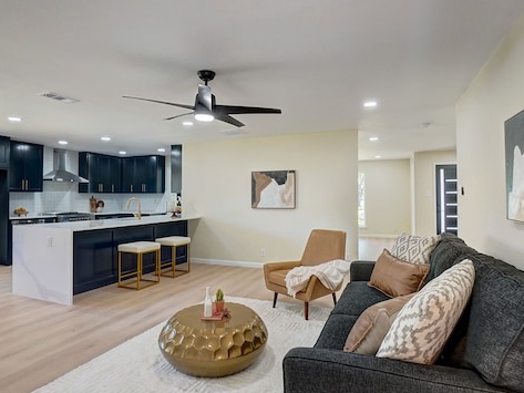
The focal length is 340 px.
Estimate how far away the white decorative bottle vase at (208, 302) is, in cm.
249.2
